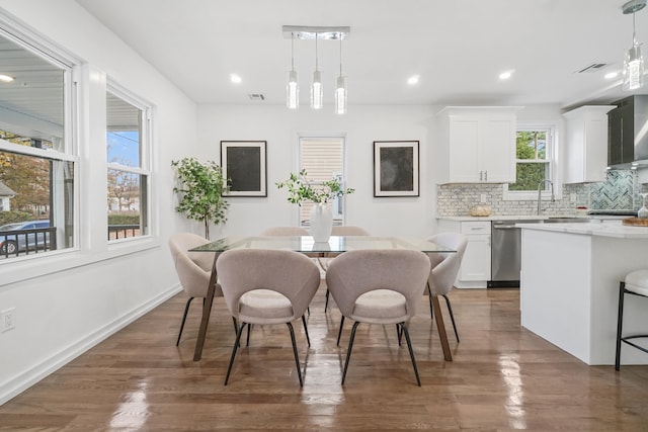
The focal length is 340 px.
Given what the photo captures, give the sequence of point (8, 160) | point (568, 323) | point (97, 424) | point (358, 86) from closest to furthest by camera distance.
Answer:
1. point (97, 424)
2. point (8, 160)
3. point (568, 323)
4. point (358, 86)

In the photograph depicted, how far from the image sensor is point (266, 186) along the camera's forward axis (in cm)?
488

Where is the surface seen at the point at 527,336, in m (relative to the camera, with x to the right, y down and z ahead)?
(1.66, 0.99, 2.80)

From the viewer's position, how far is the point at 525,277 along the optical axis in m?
2.99

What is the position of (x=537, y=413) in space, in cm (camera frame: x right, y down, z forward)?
(109, 101, 176)

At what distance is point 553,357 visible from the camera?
240cm

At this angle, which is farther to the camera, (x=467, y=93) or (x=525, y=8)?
(x=467, y=93)

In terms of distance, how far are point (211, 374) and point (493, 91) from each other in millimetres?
4460

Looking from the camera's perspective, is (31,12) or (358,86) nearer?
(31,12)

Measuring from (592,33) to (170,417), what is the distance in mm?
4172

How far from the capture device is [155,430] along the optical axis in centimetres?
162

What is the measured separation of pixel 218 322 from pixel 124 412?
140 cm

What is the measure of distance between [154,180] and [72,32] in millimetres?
1563

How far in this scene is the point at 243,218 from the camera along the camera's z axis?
4906mm

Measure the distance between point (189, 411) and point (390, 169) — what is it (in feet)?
12.8

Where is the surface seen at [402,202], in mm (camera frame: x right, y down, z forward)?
(1125, -189, 4910)

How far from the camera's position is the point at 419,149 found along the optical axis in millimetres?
4887

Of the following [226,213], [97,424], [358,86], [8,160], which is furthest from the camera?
[226,213]

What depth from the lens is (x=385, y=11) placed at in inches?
101

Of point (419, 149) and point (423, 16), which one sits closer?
point (423, 16)

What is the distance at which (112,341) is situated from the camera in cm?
268

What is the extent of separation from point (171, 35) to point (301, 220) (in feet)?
9.14

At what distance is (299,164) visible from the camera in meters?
5.01
